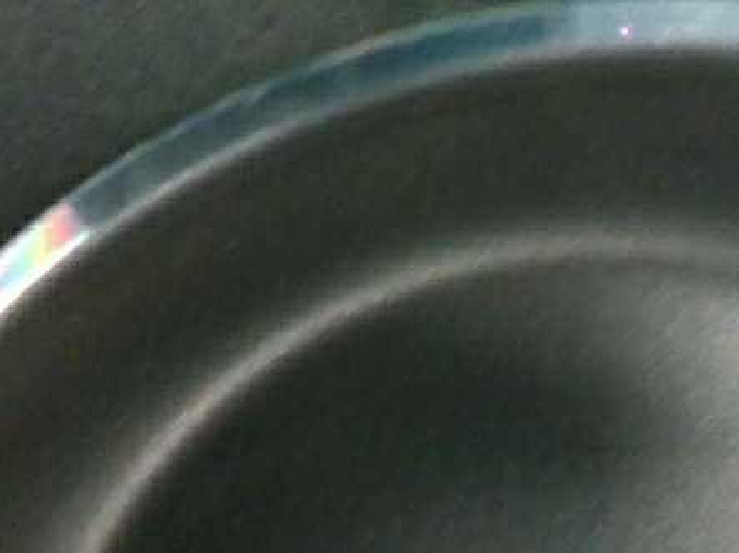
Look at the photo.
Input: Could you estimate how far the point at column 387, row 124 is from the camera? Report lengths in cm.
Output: approximately 12.9 cm
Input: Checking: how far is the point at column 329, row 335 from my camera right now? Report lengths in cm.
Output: approximately 15.7 cm
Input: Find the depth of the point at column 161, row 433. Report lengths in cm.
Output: approximately 15.7 cm
